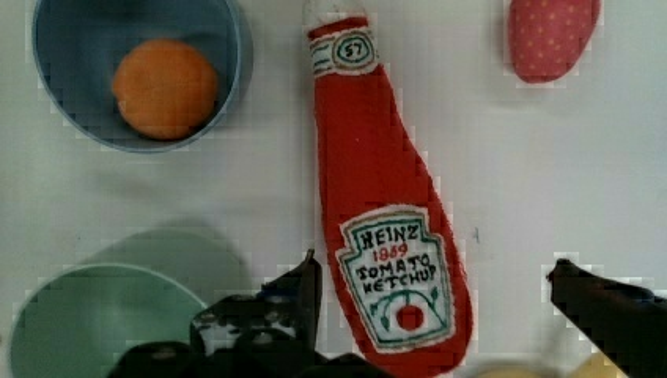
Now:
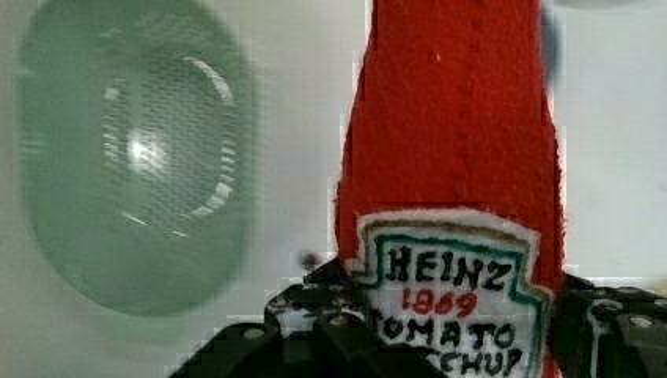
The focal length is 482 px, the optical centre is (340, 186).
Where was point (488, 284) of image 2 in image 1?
moved
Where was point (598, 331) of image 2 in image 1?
on the gripper
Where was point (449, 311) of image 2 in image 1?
moved
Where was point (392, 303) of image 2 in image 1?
moved
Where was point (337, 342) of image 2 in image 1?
on the gripper
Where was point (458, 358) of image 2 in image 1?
moved
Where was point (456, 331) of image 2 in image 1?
moved
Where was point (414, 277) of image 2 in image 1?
moved
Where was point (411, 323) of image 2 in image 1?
moved
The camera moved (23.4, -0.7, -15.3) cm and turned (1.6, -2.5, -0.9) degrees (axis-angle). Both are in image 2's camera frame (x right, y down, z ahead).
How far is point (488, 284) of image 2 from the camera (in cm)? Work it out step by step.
Match in image 1: it moved, so can't triangulate
Depth: about 12.8 cm
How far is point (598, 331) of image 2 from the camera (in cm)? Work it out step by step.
Match in image 1: it moves with the camera, so can't triangulate
Depth: about 11.5 cm
